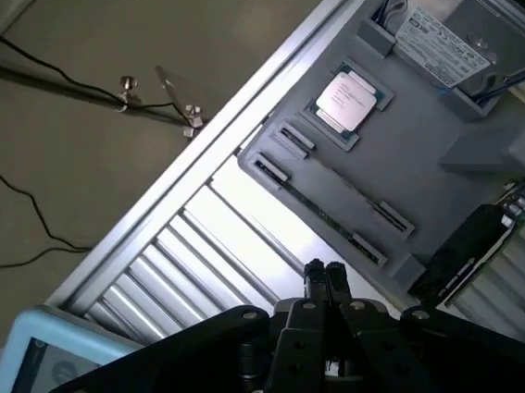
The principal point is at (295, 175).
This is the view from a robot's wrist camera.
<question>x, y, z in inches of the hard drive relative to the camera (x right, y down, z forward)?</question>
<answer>4.0, -3.4, 8.8</answer>
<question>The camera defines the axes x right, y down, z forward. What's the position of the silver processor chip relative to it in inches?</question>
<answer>1.7, -2.6, 12.4</answer>
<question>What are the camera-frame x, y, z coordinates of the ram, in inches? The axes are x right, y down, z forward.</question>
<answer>0.9, 1.2, 12.9</answer>
